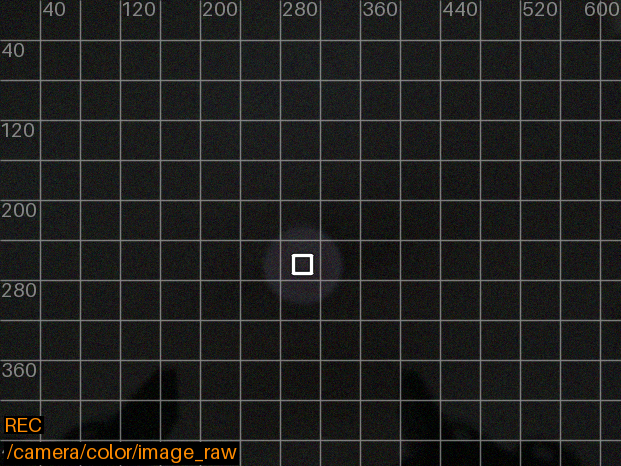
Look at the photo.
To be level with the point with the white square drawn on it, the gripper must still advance 27.9 centimeters.
